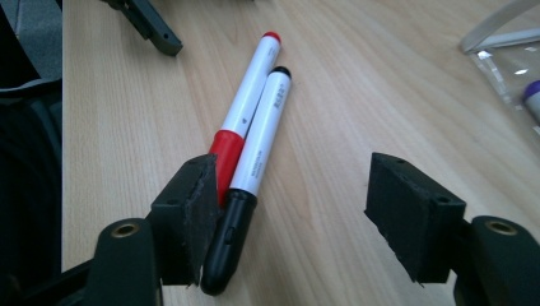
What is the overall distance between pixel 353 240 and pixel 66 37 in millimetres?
255

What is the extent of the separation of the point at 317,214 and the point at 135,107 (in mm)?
134

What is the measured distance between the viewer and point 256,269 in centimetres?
13.2

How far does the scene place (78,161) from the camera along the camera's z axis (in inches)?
6.39

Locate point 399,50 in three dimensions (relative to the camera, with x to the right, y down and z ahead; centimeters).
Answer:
(9.5, -7.5, 20.2)

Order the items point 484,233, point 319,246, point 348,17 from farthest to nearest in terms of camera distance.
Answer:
point 348,17 > point 319,246 > point 484,233

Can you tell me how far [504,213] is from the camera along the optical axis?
0.467ft

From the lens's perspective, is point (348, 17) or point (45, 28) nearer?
point (348, 17)

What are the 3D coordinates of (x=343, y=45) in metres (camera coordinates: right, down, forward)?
(0.055, -0.080, 0.205)

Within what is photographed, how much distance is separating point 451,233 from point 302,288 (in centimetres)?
7.8

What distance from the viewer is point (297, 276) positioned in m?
0.130

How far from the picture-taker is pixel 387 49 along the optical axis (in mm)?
202

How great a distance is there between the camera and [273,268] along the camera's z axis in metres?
0.132

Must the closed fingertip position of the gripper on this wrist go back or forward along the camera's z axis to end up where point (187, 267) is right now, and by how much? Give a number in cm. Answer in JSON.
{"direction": "back", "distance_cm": 4.1}

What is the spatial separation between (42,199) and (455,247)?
0.234 m

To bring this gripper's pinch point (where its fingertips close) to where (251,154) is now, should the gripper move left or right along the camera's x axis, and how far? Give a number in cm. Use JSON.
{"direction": "left", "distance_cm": 1.8}

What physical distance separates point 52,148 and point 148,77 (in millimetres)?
111

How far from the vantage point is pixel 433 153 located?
0.160 metres

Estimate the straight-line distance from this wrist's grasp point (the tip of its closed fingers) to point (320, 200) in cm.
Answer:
4.4

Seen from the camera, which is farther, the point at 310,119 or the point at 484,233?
the point at 310,119

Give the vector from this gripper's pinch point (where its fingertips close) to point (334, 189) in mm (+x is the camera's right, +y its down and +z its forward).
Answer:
(26, 13, 38)

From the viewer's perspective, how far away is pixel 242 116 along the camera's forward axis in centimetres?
15.9

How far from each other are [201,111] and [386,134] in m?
0.116

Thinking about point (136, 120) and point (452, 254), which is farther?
point (136, 120)

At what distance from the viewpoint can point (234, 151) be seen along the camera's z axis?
148 mm

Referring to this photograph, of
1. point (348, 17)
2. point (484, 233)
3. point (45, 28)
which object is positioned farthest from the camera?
point (45, 28)

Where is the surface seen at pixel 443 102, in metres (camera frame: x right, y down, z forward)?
(0.112, -0.033, 0.178)
